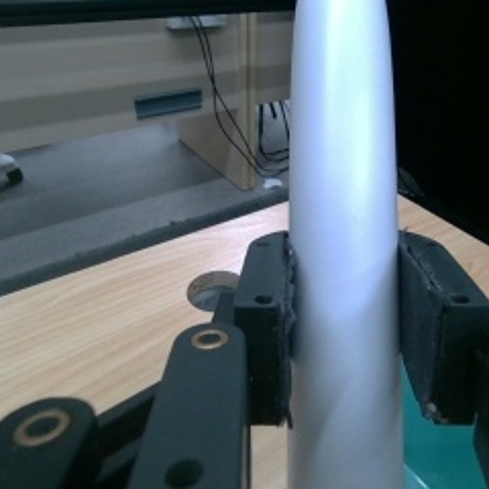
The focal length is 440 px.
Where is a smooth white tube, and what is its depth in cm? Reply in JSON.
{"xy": [347, 432], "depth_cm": 8.8}
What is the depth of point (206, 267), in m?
0.38
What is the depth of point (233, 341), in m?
0.07
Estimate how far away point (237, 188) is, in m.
1.64
